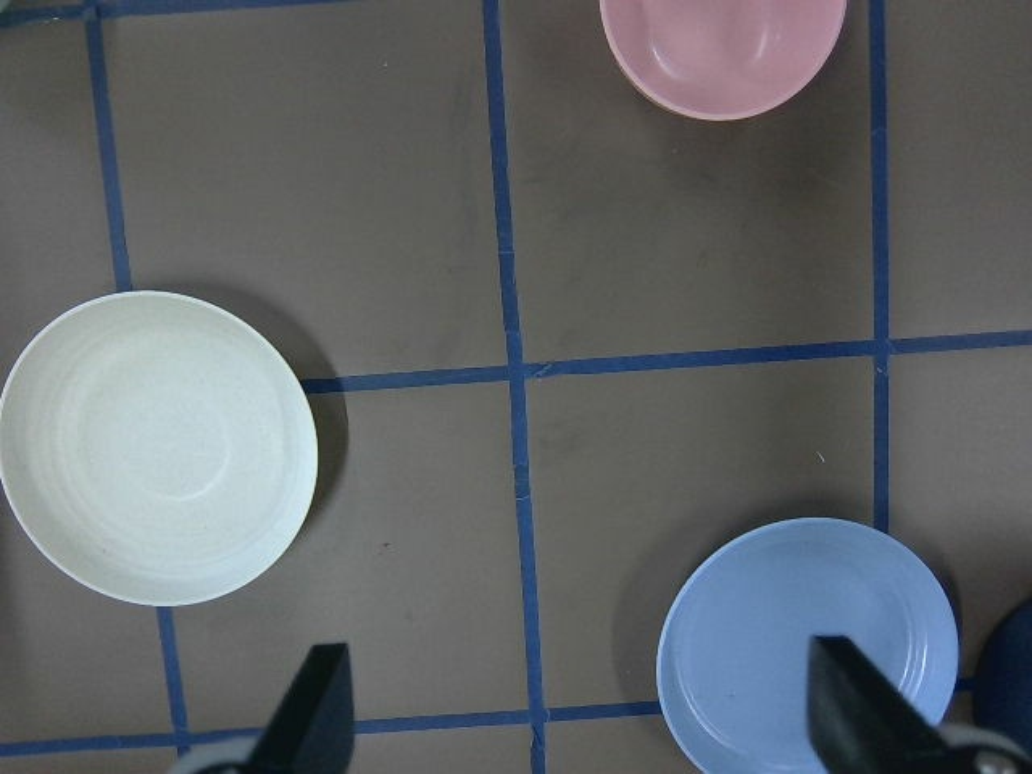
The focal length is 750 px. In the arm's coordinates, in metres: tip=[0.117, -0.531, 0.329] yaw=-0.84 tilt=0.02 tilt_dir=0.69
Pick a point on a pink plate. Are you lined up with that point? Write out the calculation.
Pink plate: pixel (718, 60)
Going straight down, the gripper lands at: (539, 439)
Error right in the image ≈ 0.113 m
Error up in the image ≈ 0.236 m
Image right, in the arm's axes = (cos(yaw), sin(yaw)) = (cos(-0.84), sin(-0.84)) = (0.667, -0.745)
Image up, in the arm's axes = (-sin(yaw), cos(yaw)) = (0.745, 0.667)
Move = error right · image right + error up · image up = 0.113 · (0.667, -0.745) + 0.236 · (0.745, 0.667) = (0.251, 0.073) m
Target = tip + move = (0.117, -0.531) + (0.251, 0.073) = (0.368, -0.458) m
Distance to move = √(0.251² + 0.073²) = 0.261 m
Lined up (within 0.02 m)? 0.261 ≥ 0.02, so no
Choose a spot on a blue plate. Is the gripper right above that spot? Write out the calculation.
Blue plate: pixel (797, 579)
Going straight down, the gripper lands at: (539, 439)
Error right in the image ≈ 0.173 m
Error up in the image ≈ -0.099 m
Image right, in the arm's axes = (cos(yaw), sin(yaw)) = (cos(-0.84), sin(-0.84)) = (0.667, -0.745)
Image up, in the arm's axes = (-sin(yaw), cos(yaw)) = (0.745, 0.667)
Move = error right · image right + error up · image up = 0.173 · (0.667, -0.745) + (-0.099) · (0.745, 0.667) = (0.042, -0.195) m
Target = tip + move = (0.117, -0.531) + (0.042, -0.195) = (0.159, -0.726) m
Distance to move = √(0.042² + (-0.195)²) = 0.199 m
Lined up (within 0.02 m)? 0.199 ≥ 0.02, so no
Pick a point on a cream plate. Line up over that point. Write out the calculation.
Cream plate: pixel (158, 455)
Going straight down, the gripper lands at: (539, 439)
Error right in the image ≈ -0.248 m
Error up in the image ≈ -0.006 m
Image right, in the arm's axes = (cos(yaw), sin(yaw)) = (cos(-0.84), sin(-0.84)) = (0.667, -0.745)
Image up, in the arm's axes = (-sin(yaw), cos(yaw)) = (0.745, 0.667)
Move = error right · image right + error up · image up = -0.248 · (0.667, -0.745) + (-0.006) · (0.745, 0.667) = (-0.170, 0.181) m
Target = tip + move = (0.117, -0.531) + (-0.170, 0.181) = (-0.053, -0.350) m
Distance to move = √((-0.170)² + 0.181²) = 0.248 m
Already lined up (within 0.02 m)? 0.248 ≥ 0.02, so no
